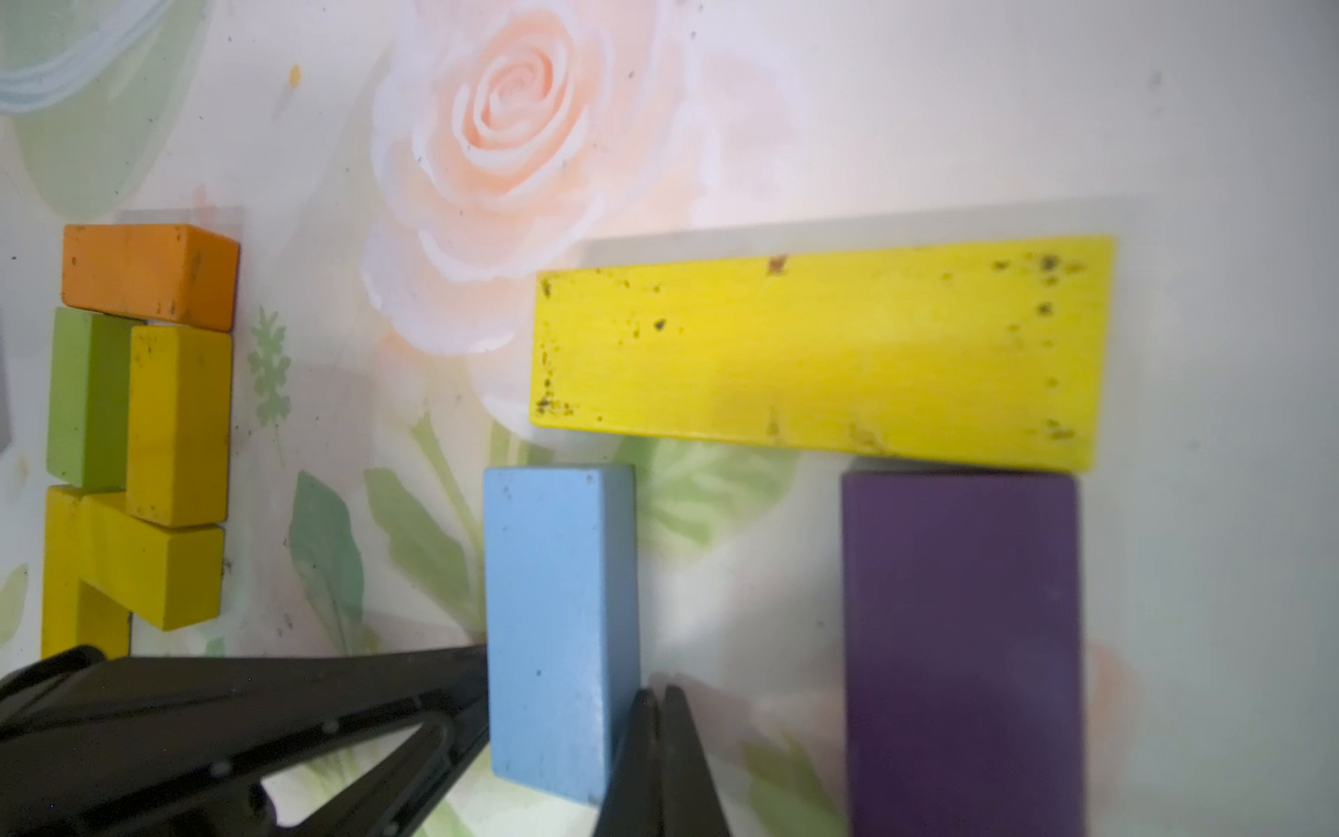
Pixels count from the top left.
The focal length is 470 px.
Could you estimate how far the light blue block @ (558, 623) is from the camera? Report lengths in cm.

about 9.1 cm

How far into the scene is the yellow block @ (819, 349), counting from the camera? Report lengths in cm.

about 7.2 cm

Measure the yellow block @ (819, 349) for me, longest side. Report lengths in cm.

about 8.8 cm

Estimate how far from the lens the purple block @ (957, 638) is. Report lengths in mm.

about 66 mm

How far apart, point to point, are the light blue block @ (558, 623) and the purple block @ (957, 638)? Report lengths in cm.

about 6.7 cm

